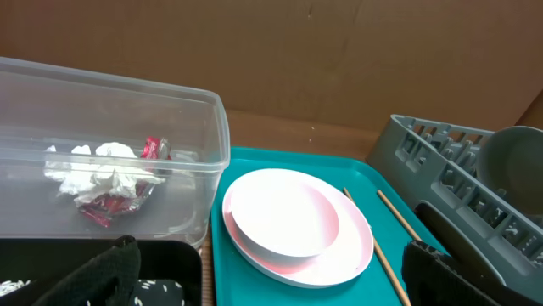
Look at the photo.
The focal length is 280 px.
> From the wrist camera, does the teal tray near <237, 285> show up left or right of the gripper?
left
> please estimate depth for the teal tray near <237, 285>
10.3 inches
> Which direction, up or down in its own view, must the hand go to point right at the teal tray near <237, 285>?
down
